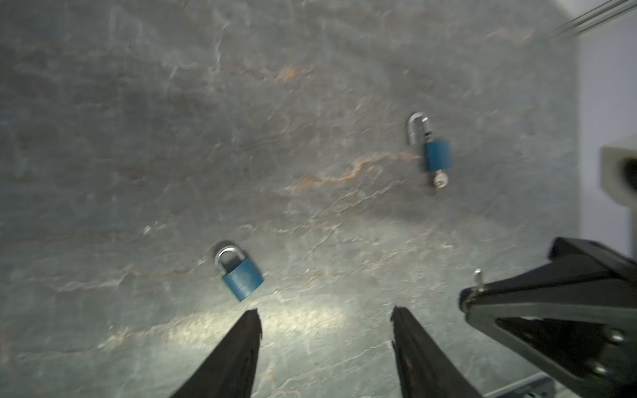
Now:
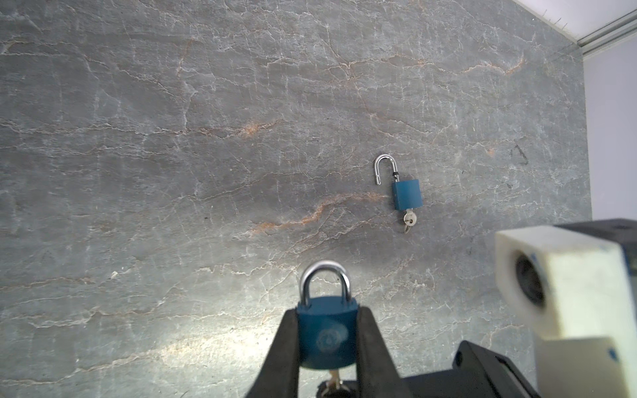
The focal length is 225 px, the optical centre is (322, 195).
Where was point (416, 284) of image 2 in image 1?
[444, 245]
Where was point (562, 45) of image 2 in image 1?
[562, 22]
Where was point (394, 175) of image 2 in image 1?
[426, 135]
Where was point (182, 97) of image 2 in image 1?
[214, 28]
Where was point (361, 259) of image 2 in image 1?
[397, 220]
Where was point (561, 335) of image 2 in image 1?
moved
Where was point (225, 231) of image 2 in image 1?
[265, 185]
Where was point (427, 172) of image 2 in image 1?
[454, 135]
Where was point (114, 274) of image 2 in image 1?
[147, 229]
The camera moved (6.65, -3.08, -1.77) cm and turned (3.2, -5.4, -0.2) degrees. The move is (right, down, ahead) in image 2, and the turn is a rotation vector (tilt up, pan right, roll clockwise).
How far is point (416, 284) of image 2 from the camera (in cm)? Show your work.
Match in image 1: (444, 245)
Lens distortion: small, but non-square pixels can throw off triangulation
Estimated depth ≈ 29.9 cm
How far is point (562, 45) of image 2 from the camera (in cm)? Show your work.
Match in image 1: (562, 22)
Lens distortion: small, but non-square pixels can throw off triangulation
Estimated depth ≈ 48.6 cm
